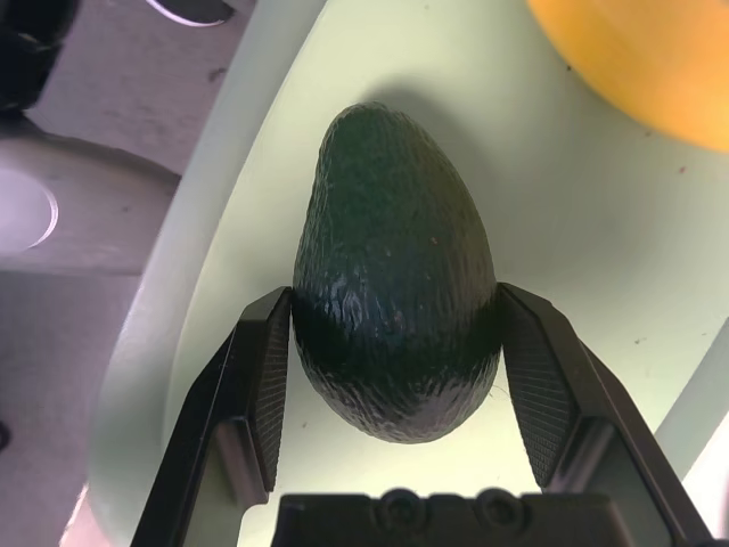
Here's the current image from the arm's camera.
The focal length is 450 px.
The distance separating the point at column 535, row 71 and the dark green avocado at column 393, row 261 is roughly 9.2 cm.
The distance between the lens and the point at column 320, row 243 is 11.6 cm.
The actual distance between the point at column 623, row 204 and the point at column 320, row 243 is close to 11.2 cm.
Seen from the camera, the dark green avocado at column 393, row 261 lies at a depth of 10.6 cm.
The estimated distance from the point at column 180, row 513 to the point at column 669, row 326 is 17.4 cm.
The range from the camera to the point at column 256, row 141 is 15.2 cm.
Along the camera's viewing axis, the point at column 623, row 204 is 15.7 cm out.
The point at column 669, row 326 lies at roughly 16.6 cm from the camera.
